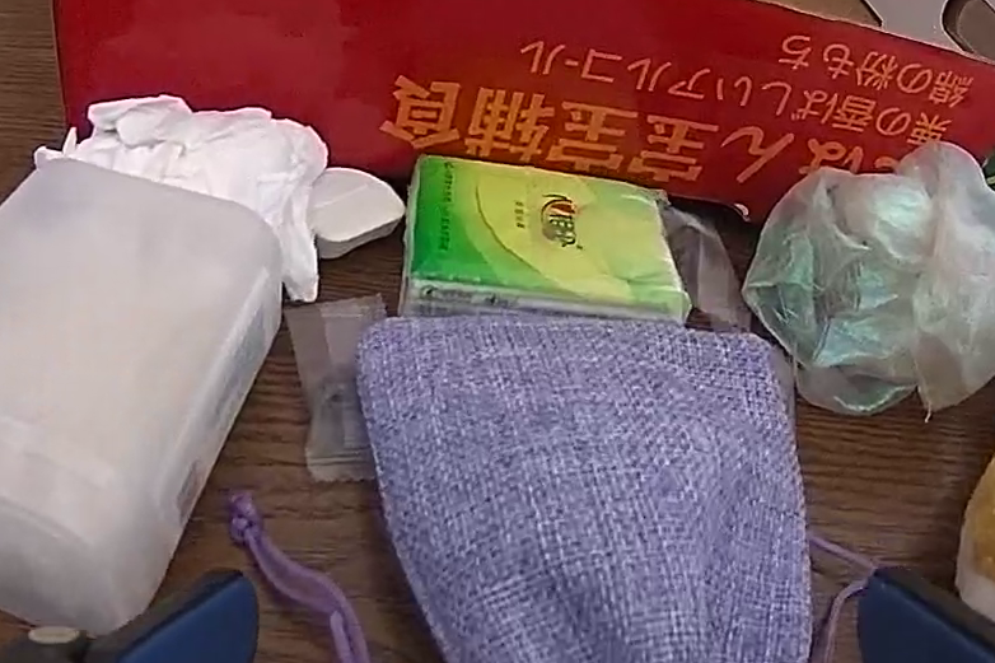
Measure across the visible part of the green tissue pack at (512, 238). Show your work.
Real span ≈ 6.5 cm
Endpoints: (406, 234), (668, 244)
Apparent span = sqrt((668 - 406)^2 + (244 - 234)^2) = 262 px
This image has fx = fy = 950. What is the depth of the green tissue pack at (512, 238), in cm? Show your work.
Depth = focal length * real span / apparent span = 950 * 6.5 / 262 = 23.6 cm
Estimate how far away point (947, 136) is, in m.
0.25
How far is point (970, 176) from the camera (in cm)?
22.1
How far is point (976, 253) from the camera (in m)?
0.21
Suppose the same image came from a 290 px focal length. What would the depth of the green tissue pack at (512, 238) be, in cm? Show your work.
Depth = focal length * real span / apparent span = 290 * 6.5 / 262 = 7.2 cm
